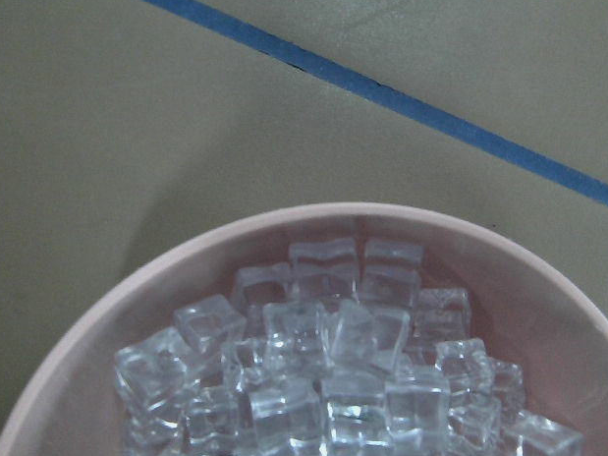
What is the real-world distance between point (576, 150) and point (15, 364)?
0.294m

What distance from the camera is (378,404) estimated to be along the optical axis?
16.2 cm

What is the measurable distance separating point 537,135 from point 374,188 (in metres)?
0.089

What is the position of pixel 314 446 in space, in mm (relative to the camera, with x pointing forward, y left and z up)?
(163, -4, -78)

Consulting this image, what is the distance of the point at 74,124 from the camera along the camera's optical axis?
0.694 ft

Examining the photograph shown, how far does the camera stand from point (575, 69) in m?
0.232

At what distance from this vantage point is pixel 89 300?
21.3 cm

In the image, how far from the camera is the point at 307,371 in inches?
6.33

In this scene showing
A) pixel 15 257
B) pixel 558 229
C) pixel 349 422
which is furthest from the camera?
pixel 558 229

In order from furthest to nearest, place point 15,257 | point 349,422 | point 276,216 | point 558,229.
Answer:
point 558,229 > point 15,257 > point 349,422 > point 276,216

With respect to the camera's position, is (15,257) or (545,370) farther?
(15,257)

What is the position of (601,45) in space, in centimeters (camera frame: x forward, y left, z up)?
(23.4, -15.4, 9.4)

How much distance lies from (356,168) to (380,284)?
0.255 ft

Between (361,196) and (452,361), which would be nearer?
(452,361)

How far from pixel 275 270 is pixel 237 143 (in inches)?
2.99

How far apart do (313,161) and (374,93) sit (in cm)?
4.5

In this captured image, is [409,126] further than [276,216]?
Yes

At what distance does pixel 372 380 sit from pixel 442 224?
0.213 ft

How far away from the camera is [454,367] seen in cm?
17.2

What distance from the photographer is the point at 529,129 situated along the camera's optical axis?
0.757 feet

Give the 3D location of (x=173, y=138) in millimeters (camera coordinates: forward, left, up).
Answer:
(215, 62, 43)

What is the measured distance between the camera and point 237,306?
177 mm

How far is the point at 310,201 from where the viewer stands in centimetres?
22.2
